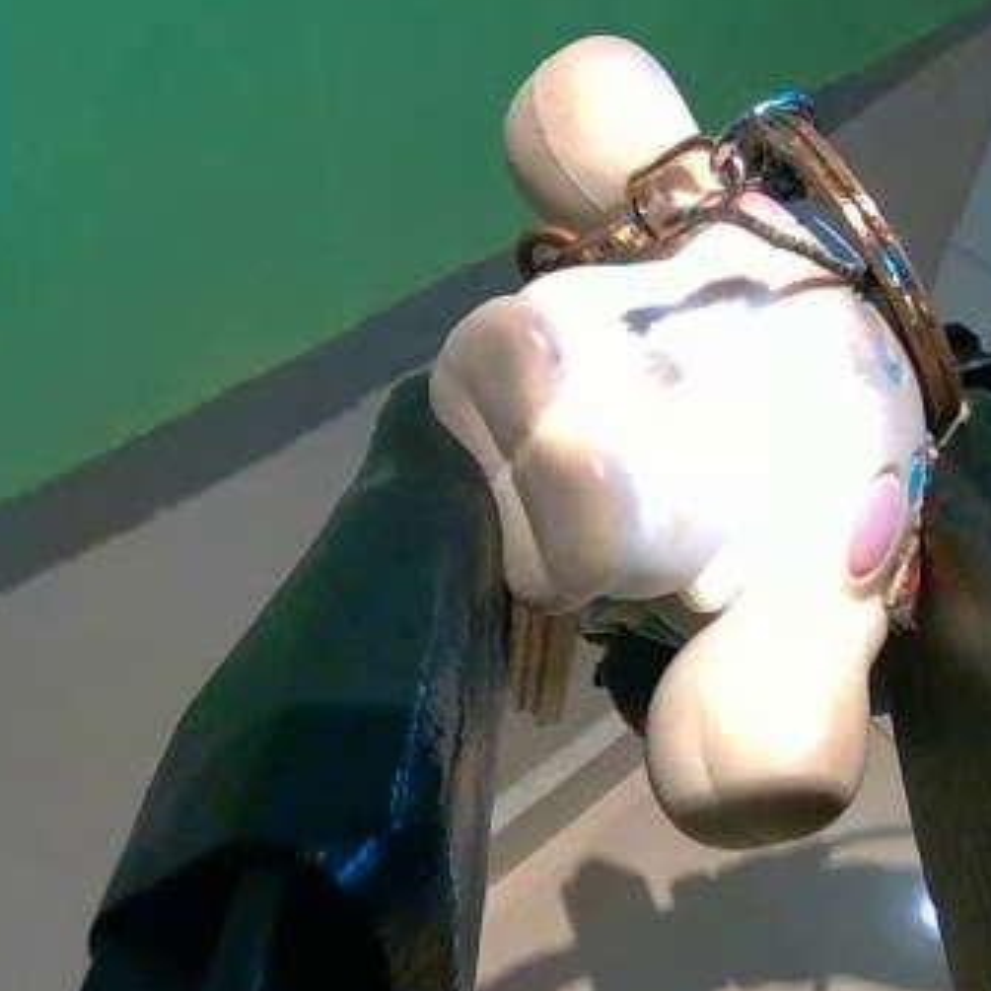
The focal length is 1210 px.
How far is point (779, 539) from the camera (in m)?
0.08
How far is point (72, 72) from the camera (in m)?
0.28
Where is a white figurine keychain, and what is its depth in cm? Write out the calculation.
Pixel: (708, 406)
Endpoints: (433, 374), (919, 513)
Apparent size = √((919 − 433)² + (513 − 374)²) = 505 px
Actual size ≈ 3.7 cm
Distance from the camera = focal length × actual size ÷ apparent size = 1210 × 3.7 ÷ 505 = 8.9 cm
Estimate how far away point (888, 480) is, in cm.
8.4
